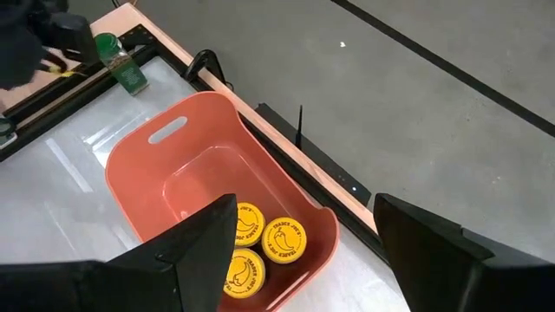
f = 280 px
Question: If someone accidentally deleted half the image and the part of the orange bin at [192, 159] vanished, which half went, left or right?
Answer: Left.

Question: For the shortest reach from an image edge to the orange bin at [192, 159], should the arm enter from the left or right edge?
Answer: Left.

